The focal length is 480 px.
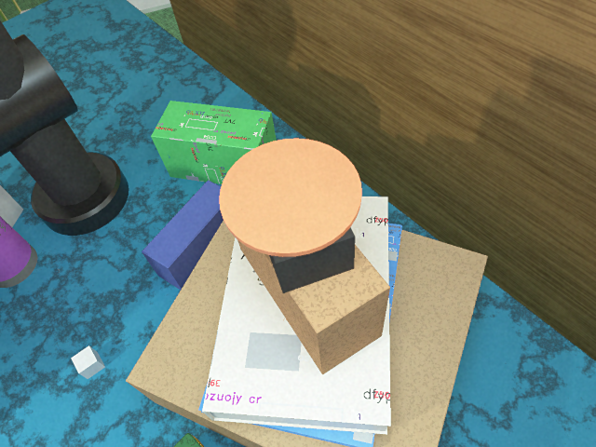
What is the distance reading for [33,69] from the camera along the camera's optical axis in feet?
1.518

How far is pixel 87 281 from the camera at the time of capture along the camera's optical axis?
1.874ft

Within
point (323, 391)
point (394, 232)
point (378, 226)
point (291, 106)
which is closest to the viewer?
point (323, 391)

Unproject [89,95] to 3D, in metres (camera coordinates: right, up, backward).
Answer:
(-0.325, 0.200, -0.756)

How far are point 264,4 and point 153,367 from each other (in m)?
0.625

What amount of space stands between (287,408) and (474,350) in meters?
0.229

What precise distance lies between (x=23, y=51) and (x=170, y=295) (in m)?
0.287

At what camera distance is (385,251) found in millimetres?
422

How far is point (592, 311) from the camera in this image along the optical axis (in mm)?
642

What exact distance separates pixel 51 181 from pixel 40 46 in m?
0.420

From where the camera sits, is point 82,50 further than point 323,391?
Yes

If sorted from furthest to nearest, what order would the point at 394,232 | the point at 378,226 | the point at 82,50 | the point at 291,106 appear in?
the point at 291,106, the point at 82,50, the point at 394,232, the point at 378,226

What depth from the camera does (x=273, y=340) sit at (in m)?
0.386

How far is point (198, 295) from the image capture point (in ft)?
1.509

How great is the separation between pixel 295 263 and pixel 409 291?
0.196 m

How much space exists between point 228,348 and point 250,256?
7.5 centimetres

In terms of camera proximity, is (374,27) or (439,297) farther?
(374,27)

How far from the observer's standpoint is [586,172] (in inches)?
20.40

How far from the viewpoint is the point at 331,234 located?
10.94 inches

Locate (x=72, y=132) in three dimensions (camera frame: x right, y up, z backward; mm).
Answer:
(-258, 104, -552)

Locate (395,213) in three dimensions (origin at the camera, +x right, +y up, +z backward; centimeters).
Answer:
(11.8, 1.2, -58.8)

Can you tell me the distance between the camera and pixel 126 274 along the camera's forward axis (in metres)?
0.573

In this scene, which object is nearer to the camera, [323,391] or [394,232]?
[323,391]
